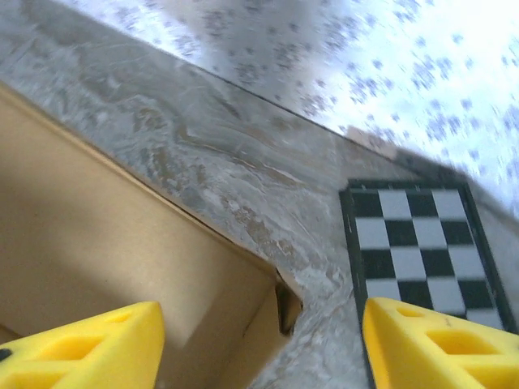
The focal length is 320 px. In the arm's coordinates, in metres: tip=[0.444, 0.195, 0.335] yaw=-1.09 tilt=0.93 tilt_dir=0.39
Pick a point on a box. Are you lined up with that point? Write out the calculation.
Box: at (96, 242)
Going straight down, the gripper lands at: (240, 340)
Error right in the picture ≈ -0.098 m
Error up in the picture ≈ 0.058 m
Picture right, in the arm's axes = (cos(yaw), sin(yaw)) = (cos(-1.09), sin(-1.09)) = (0.462, -0.887)
Picture up, in the arm's axes = (-sin(yaw), cos(yaw)) = (0.887, 0.462)
Move = error right × picture right + error up × picture up = -0.098 × (0.462, -0.887) + 0.058 × (0.887, 0.462) = (0.006, 0.114) m
Goal = tip + move = (0.444, 0.195) + (0.006, 0.114) = (0.450, 0.309) m
Length of the move = √(0.006² + 0.114²) = 0.114 m
Lined up (within 0.02 m)? 0.114 ≥ 0.02, so no
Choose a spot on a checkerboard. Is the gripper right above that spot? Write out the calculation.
Checkerboard: at (418, 250)
Going straight down, the gripper lands at: (240, 340)
Error right in the picture ≈ 0.233 m
Error up in the picture ≈ 0.109 m
Picture right, in the arm's axes = (cos(yaw), sin(yaw)) = (cos(-1.09), sin(-1.09)) = (0.462, -0.887)
Picture up, in the arm's axes = (-sin(yaw), cos(yaw)) = (0.887, 0.462)
Move = error right × picture right + error up × picture up = 0.233 × (0.462, -0.887) + 0.109 × (0.887, 0.462) = (0.204, -0.156) m
Goal = tip + move = (0.444, 0.195) + (0.204, -0.156) = (0.648, 0.039) m
Length of the move = √(0.204² + (-0.156)²) = 0.257 m
Lined up (within 0.02 m)? 0.257 ≥ 0.02, so no
